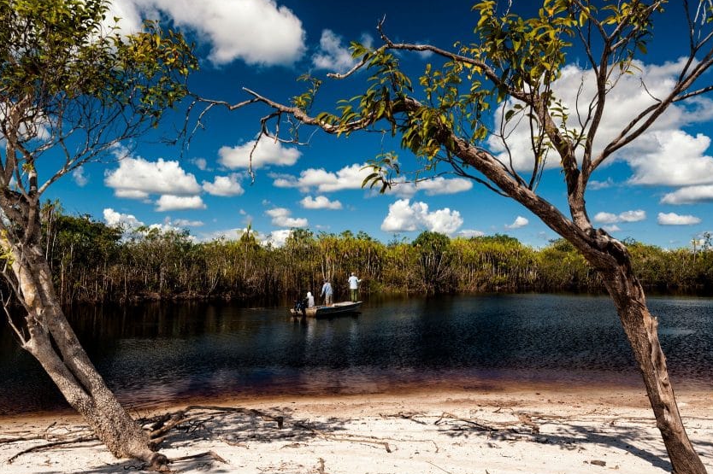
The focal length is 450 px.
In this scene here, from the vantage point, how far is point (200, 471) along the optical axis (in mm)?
5327

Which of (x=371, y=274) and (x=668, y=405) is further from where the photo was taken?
(x=371, y=274)

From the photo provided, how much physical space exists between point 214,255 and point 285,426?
41535 millimetres

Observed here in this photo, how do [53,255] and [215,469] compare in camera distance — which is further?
[53,255]

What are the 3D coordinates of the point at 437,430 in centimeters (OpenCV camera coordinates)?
(137, 332, 795)

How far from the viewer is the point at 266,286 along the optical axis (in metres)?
51.5

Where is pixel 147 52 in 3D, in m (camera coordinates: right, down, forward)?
(-3.00, -2.65, 6.26)

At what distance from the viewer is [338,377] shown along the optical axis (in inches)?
615

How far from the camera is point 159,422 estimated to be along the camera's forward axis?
7.09 meters

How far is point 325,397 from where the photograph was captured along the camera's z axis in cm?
1307

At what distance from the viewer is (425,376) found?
1583 cm

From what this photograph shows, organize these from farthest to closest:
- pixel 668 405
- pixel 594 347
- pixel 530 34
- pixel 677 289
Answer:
pixel 677 289 → pixel 594 347 → pixel 668 405 → pixel 530 34

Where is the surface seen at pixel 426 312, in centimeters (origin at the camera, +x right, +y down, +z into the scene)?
(521, 571, 3498)

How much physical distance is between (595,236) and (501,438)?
3.88m

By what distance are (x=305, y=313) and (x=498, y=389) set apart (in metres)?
18.1

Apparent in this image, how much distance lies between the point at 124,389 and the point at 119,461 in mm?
9272

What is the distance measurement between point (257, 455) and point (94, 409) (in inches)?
88.9

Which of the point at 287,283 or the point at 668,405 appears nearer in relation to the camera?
the point at 668,405

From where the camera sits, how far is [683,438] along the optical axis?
534 cm

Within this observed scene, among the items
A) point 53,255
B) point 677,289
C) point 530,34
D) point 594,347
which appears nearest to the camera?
point 530,34

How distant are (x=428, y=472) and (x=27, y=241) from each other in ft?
18.8

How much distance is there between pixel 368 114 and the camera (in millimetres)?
4669

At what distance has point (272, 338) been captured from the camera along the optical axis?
23058 mm
